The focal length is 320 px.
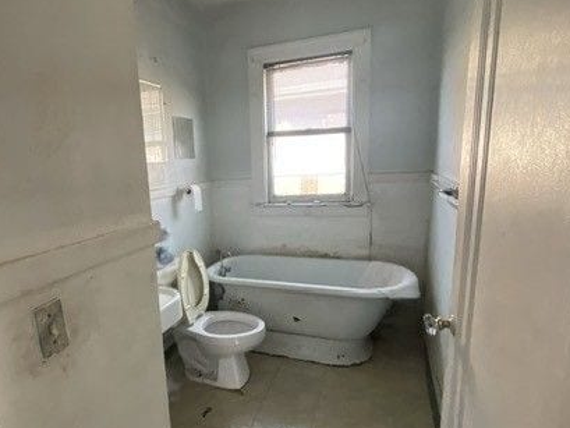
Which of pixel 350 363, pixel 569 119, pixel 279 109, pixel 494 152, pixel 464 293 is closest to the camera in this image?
pixel 569 119

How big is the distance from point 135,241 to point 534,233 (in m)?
0.85

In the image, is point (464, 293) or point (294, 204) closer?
point (464, 293)

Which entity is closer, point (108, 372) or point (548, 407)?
point (548, 407)

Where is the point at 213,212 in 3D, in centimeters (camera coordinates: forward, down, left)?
(295, -2, 70)

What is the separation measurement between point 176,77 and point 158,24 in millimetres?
369

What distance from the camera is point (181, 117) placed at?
2.41 meters

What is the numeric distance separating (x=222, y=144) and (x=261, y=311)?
1471 millimetres

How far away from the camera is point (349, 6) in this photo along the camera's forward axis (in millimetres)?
2452

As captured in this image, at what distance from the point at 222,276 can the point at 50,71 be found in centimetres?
212

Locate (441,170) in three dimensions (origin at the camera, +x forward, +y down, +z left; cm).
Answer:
(218, -28, -95)

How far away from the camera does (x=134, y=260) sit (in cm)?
86

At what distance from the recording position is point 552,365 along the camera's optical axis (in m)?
0.48

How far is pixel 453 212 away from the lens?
5.60ft

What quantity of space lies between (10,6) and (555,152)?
92 centimetres

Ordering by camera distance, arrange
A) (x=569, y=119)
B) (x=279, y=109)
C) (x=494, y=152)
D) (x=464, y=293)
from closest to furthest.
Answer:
(x=569, y=119) → (x=494, y=152) → (x=464, y=293) → (x=279, y=109)

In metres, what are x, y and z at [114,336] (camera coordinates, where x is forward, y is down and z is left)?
(0.79, 0.32, 0.45)

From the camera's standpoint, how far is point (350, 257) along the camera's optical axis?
2827 mm

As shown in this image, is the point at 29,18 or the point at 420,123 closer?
the point at 29,18

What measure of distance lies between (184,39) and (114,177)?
2.11m

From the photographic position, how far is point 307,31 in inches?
99.5

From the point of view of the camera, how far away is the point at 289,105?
275cm

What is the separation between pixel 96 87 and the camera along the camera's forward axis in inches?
27.9
